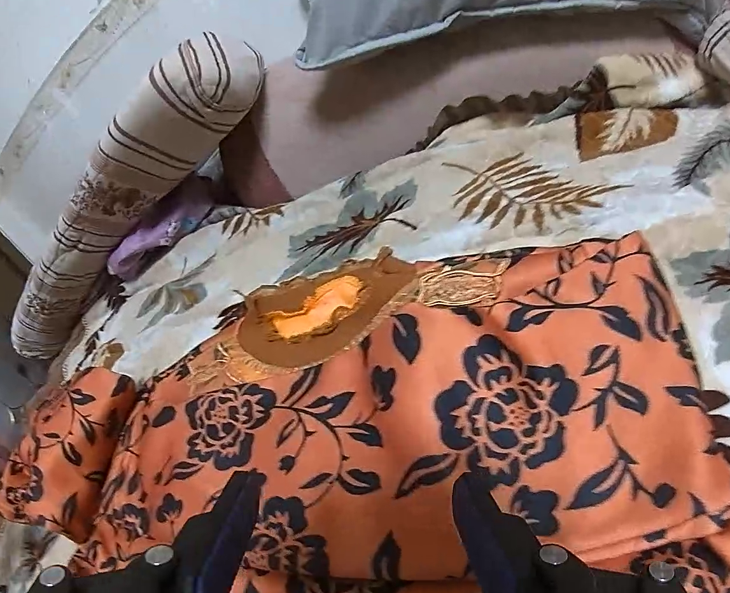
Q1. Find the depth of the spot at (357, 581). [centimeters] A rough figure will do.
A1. 15 cm or so.

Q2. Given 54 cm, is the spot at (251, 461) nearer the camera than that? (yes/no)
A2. yes

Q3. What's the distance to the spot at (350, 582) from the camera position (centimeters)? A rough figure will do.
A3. Close to 15 cm.

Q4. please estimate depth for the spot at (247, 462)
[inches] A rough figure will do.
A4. That's 9 in.

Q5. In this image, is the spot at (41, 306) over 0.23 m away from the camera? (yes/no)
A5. yes

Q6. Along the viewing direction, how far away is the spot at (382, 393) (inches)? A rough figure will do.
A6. The camera is 8 in from the spot at (382, 393).

